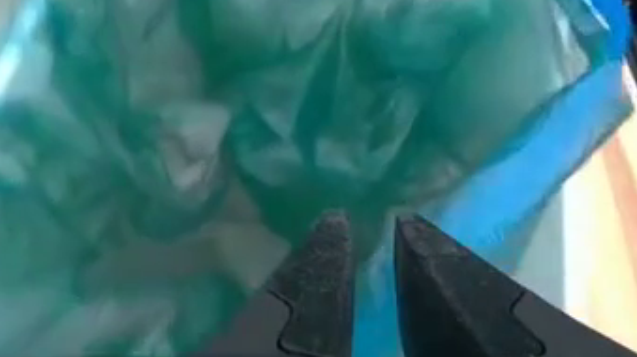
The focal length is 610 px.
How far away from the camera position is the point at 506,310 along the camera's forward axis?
0.231ft

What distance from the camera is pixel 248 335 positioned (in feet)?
0.21

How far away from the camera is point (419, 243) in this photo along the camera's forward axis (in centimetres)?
9.2

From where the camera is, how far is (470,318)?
70 mm

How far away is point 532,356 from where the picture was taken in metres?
0.06

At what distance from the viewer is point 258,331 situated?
6.5 centimetres

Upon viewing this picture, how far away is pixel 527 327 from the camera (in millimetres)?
66

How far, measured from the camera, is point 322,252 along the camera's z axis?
8.8 centimetres

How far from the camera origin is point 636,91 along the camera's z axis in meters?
0.54
